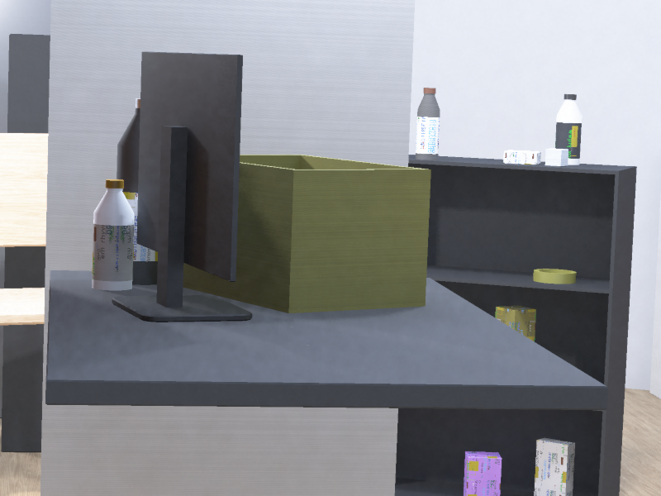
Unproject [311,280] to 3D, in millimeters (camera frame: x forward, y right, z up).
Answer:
(2865, -30, -50)

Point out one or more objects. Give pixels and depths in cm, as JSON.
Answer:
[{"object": "bottle", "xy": [113, 240], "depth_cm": 303.7}]

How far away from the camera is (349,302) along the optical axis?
2.909 meters

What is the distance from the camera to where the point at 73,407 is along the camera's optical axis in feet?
11.955

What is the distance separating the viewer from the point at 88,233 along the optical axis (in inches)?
142.23

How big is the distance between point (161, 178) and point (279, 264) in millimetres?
226

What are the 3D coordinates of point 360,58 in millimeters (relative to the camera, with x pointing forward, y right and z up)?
(3653, 59, 372)

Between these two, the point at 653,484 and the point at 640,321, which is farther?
the point at 640,321

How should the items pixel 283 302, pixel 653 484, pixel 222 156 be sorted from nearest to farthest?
pixel 222 156 → pixel 283 302 → pixel 653 484

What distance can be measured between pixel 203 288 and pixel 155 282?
11.6cm

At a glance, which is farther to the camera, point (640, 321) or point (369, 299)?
point (640, 321)

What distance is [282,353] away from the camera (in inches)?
96.87

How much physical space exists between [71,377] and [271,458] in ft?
5.006

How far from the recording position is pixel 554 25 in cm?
624.3

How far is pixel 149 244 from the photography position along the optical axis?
2.980 m

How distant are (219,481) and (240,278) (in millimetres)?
849

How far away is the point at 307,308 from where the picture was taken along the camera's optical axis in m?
2.867

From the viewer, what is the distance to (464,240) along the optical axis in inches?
182.73
